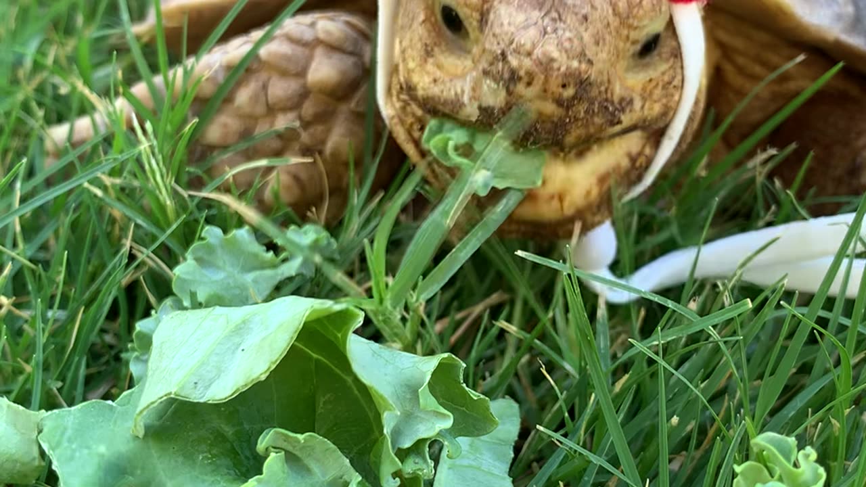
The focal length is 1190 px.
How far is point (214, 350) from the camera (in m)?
0.25
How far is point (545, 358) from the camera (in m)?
0.33
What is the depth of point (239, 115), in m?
0.38
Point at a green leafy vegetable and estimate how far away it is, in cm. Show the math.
Position in the image: (266, 404)
Edges: (42, 421), (488, 400)
Apparent size = √((488 − 42)² + (421 − 400)²) = 446 px
Real size ≈ 9.5 cm
Distance from the camera = focal length × real size ÷ apparent size = 1190 × 9.5 ÷ 446 = 25.3 cm
